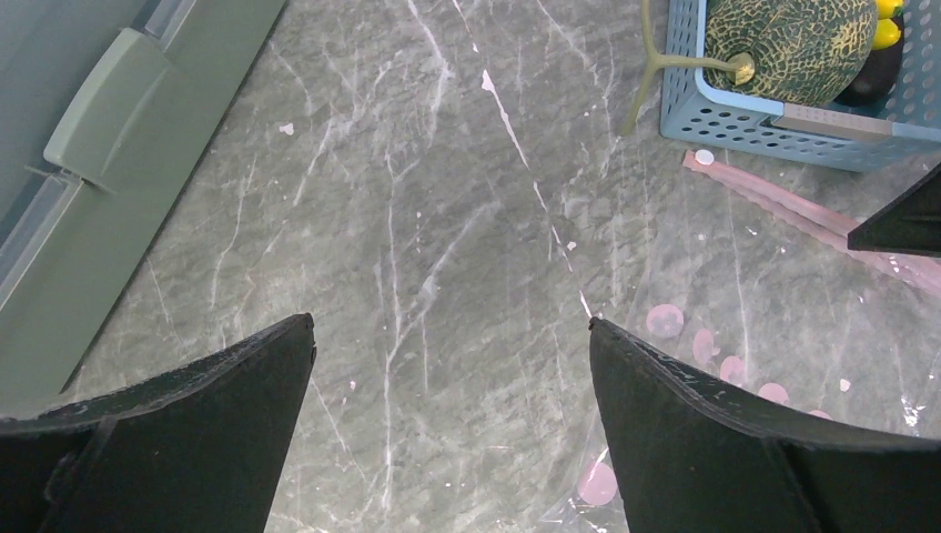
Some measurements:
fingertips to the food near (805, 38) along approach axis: 240 mm.
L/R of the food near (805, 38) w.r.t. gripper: Right.
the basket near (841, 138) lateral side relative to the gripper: Right.
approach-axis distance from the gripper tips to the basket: 218 mm.
